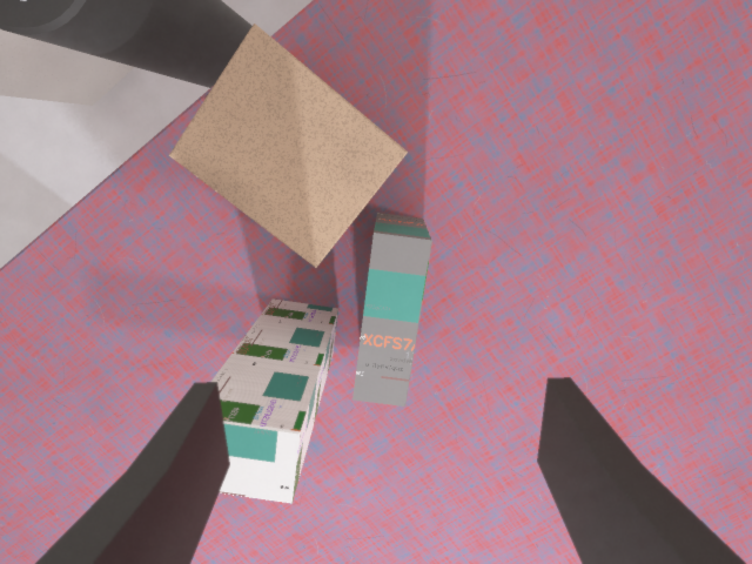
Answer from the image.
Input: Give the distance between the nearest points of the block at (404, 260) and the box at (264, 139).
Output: Roughly 12 mm.
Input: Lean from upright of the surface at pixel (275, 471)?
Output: Roughly 90°.
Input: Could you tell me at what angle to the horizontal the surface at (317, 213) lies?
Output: Roughly 0°.
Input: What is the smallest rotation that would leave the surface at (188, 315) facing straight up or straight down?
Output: Roughly 0°.
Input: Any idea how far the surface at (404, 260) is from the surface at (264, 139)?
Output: Roughly 91 mm.
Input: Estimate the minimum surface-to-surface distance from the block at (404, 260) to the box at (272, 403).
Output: Roughly 18 mm.
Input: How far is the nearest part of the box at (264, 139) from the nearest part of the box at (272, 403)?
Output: Roughly 46 mm.
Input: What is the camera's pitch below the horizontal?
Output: Roughly 73°.
